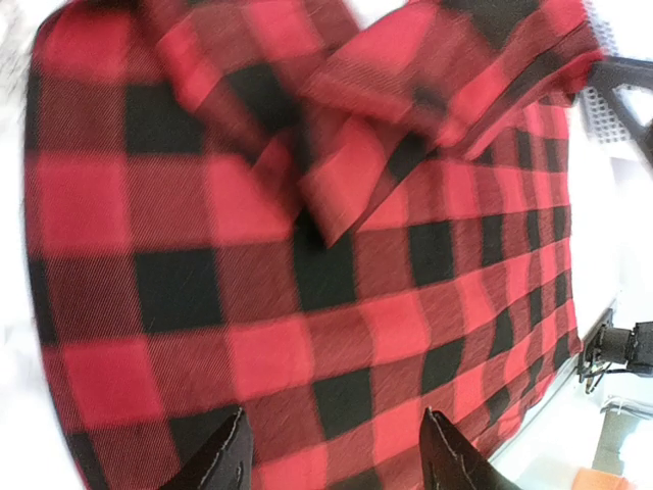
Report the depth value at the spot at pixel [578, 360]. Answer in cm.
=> 42.8 centimeters
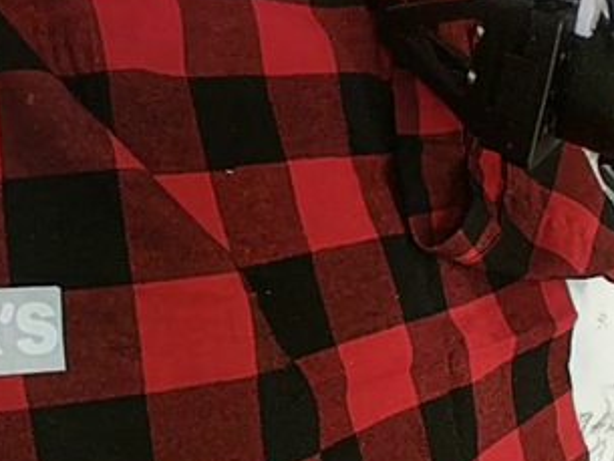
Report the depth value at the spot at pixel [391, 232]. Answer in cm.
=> 31.6 centimeters
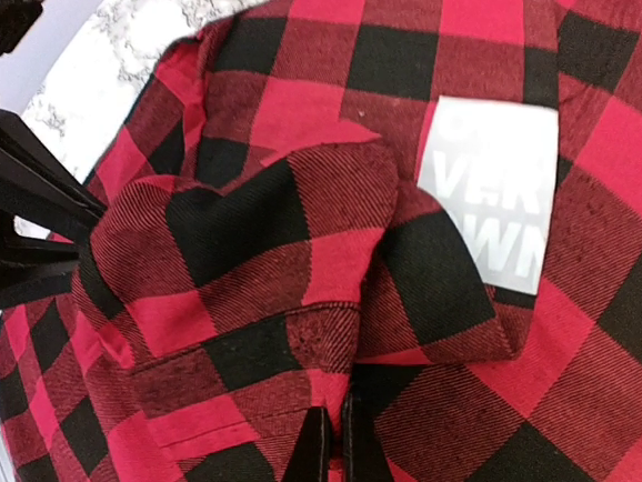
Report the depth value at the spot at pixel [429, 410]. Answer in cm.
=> 11.6 centimeters
